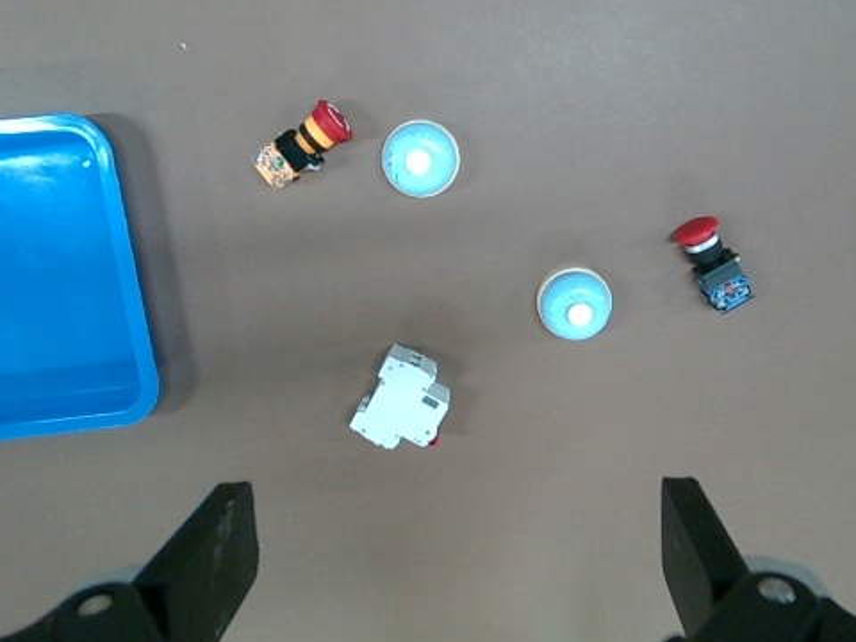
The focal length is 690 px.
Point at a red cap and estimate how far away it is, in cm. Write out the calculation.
Position in the image: (696, 230)
Edges: (676, 242), (717, 221)
Span in the image = sqrt((717 - 676)^2 + (242 - 221)^2) = 46 px
True span: about 3.8 cm
Depth = focal length * true span / span in the image = 690 * 3.8 / 46 = 57.0 cm
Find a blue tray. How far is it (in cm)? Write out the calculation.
Position in the image: (38, 320)
Edges: (10, 120), (46, 434)
Span in the image = sqrt((46 - 10)^2 + (434 - 120)^2) = 316 px
True span: about 26.2 cm
Depth = focal length * true span / span in the image = 690 * 26.2 / 316 = 57.2 cm
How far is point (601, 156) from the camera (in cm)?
58.7
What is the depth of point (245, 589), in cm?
14.2
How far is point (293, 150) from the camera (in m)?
0.551
